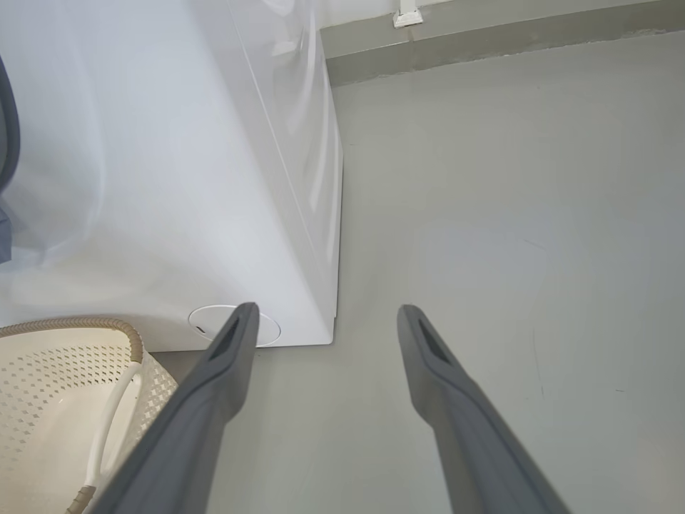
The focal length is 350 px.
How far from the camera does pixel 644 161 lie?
516mm

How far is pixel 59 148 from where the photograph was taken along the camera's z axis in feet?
0.754

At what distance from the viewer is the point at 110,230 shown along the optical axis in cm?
26.8

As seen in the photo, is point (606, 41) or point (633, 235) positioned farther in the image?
point (606, 41)

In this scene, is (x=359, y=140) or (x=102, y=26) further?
(x=359, y=140)

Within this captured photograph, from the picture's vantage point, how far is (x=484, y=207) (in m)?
0.522

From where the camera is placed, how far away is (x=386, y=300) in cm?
45.6

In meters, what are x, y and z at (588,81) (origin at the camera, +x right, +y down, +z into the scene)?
(0.451, -0.323, 0.659)

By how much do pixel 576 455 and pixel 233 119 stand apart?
15.26 inches

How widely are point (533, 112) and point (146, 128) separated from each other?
0.651m

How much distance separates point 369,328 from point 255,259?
7.70 inches

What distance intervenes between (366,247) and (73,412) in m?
0.475

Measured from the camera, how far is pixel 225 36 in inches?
7.32

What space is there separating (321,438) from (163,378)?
0.184 m

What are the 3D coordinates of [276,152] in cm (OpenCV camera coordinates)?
(-5.0, -7.8, 25.9)

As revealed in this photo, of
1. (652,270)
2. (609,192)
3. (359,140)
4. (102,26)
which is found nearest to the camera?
(102,26)

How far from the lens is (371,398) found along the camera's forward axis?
0.381 m

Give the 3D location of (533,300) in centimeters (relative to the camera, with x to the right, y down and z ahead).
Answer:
(21.9, 5.0, 41.9)

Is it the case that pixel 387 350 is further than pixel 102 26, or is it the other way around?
pixel 387 350

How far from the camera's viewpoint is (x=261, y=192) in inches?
9.40

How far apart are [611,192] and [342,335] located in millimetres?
414

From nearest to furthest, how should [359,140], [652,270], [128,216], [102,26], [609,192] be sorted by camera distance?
[102,26], [128,216], [652,270], [609,192], [359,140]

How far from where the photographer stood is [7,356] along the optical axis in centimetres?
40.5
